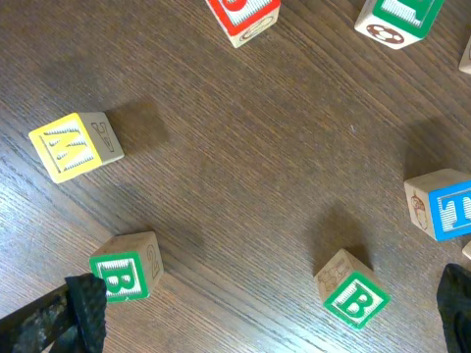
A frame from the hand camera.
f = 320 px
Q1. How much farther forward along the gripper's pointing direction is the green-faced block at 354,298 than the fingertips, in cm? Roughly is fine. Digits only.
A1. 7

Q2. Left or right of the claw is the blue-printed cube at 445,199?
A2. right

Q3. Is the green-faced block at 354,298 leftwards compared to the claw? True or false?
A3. false

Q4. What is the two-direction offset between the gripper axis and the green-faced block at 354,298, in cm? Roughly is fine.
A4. 6 right / 7 down

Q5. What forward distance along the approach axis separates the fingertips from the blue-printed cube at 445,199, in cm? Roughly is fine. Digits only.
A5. 8

